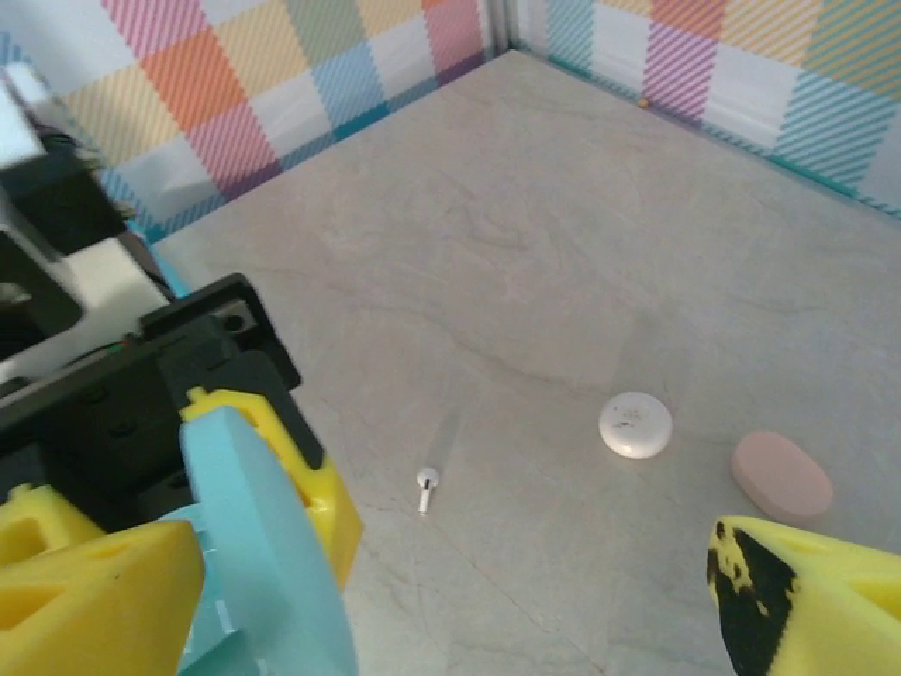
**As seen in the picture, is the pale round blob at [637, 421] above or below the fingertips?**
Above

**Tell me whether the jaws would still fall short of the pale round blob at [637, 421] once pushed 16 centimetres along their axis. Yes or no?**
Yes

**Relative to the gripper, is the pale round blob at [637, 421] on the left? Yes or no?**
No

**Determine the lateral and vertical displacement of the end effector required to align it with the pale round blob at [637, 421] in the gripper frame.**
Right by 13.2 centimetres; down by 14.8 centimetres

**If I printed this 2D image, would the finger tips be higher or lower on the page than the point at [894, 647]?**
Higher

